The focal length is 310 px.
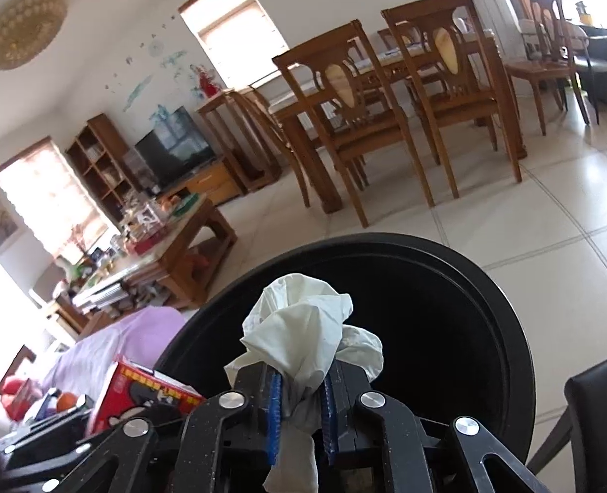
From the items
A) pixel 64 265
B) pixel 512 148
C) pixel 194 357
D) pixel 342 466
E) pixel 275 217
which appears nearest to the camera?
pixel 342 466

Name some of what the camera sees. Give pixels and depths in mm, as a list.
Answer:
- tissue [299, 349]: 101 mm
- coffee table [174, 246]: 1805 mm

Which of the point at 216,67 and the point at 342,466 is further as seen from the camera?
the point at 216,67

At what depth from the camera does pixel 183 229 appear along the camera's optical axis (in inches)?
75.52

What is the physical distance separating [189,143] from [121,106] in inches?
51.73

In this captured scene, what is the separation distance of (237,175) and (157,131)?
3.954ft

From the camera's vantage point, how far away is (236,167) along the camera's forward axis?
3191 mm

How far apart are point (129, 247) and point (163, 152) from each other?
5.976 feet

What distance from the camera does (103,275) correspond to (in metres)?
2.047

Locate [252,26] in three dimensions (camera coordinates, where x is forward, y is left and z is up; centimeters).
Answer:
(272.5, 53.5, 244.8)

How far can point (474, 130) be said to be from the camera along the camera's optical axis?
78.99 inches

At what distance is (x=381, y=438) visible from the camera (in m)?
0.064

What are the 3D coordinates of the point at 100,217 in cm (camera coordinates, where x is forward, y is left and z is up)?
(374.0, 292.9, 48.1)

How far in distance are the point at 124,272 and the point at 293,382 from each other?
205.7cm

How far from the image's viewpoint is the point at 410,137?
4.590 ft

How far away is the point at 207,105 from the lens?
280.2 cm

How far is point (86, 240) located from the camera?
3434 millimetres

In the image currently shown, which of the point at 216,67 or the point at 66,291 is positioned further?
the point at 216,67
